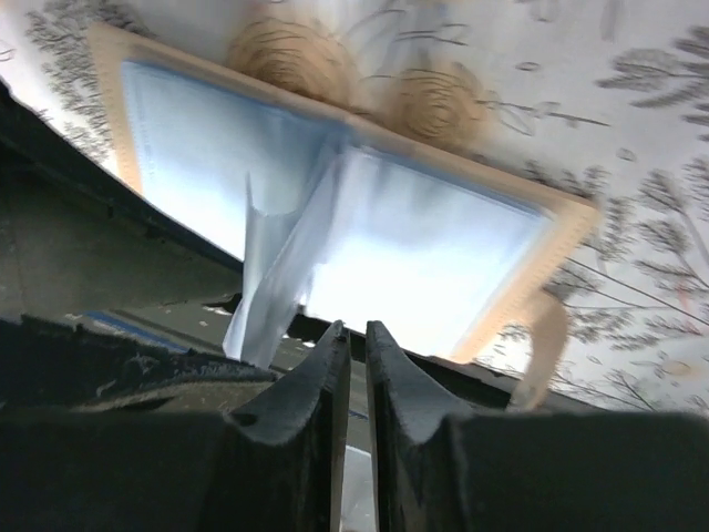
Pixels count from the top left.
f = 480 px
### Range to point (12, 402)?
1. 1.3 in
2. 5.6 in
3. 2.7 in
3

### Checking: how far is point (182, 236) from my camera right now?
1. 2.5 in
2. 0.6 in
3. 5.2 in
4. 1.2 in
3

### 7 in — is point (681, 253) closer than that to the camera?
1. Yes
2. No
1

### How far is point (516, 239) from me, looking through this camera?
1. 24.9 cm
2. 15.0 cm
2

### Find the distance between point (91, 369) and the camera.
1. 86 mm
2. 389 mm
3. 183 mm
1

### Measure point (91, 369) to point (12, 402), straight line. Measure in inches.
0.7 in

